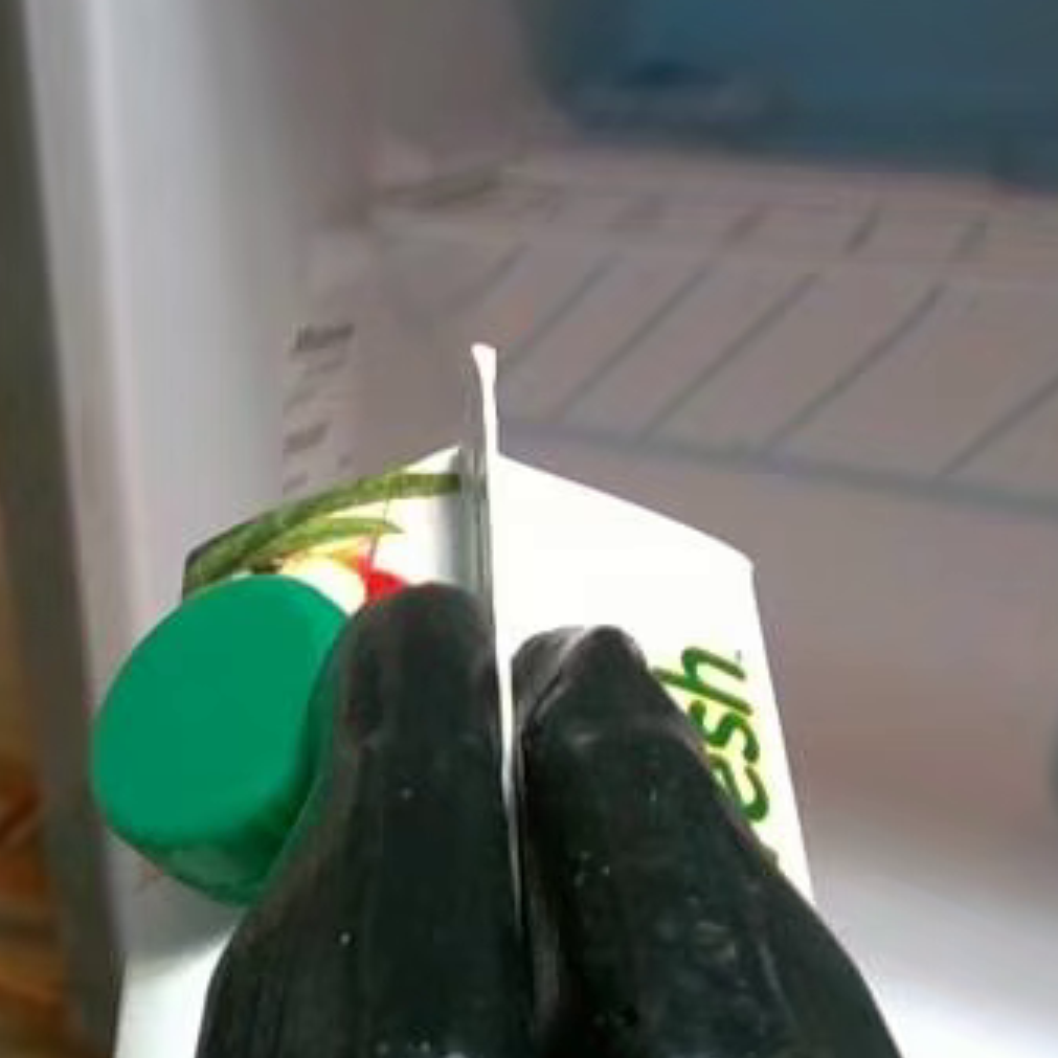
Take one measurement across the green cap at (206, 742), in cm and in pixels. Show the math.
Physical size ≈ 2.7 cm
Edge pixels: (152, 857), (285, 580)
Apparent size = √((285 − 152)² + (857 − 580)²) = 307 px
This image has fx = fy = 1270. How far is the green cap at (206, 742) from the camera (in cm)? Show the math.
Distance from the camera = focal length × physical size / apparent size = 1270 × 2.7 / 307 = 11.2 cm
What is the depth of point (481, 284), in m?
0.399
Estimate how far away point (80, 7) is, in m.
0.246
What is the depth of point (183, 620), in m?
0.115
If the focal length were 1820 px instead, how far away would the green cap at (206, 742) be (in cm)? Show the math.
Distance from the camera = focal length × physical size / apparent size = 1820 × 2.7 / 307 = 16.0 cm
